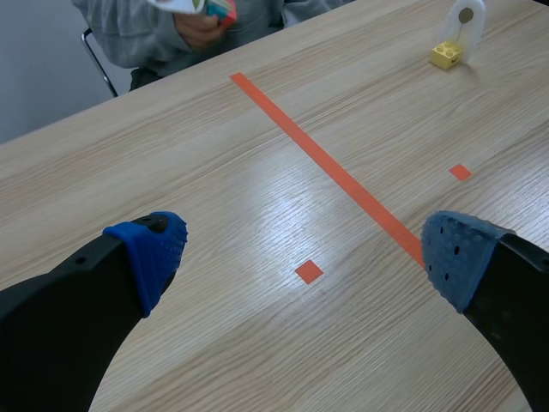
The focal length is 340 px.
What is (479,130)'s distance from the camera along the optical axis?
42.0cm

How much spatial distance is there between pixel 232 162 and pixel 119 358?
0.240m

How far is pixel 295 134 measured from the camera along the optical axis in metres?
0.434

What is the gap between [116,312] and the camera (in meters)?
0.086

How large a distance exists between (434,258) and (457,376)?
230mm

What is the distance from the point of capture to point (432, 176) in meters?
0.385

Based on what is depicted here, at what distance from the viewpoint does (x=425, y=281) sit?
0.318m

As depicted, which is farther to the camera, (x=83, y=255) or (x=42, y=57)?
(x=42, y=57)

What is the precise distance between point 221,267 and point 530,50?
553 millimetres

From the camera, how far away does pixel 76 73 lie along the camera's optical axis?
825 mm

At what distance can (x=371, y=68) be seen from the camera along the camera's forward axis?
50.0 centimetres

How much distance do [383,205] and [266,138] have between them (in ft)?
0.559

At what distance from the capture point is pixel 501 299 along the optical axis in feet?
0.267

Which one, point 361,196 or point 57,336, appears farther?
point 361,196

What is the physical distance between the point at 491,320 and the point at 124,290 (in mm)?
96

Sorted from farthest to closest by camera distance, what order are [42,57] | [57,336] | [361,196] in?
1. [42,57]
2. [361,196]
3. [57,336]

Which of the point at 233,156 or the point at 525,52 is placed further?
the point at 525,52

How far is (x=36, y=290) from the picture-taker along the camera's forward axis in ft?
0.210

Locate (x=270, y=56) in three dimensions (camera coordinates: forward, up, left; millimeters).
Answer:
(532, 248, 10)

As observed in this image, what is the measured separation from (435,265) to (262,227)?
26.6cm

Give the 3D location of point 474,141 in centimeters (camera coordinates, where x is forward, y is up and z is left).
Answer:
(41.1, 8.8, -24.3)

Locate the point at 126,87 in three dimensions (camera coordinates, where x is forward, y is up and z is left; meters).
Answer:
(0.857, 0.320, 0.386)

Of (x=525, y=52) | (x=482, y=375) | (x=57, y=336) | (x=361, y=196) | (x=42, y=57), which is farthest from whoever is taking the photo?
(x=42, y=57)
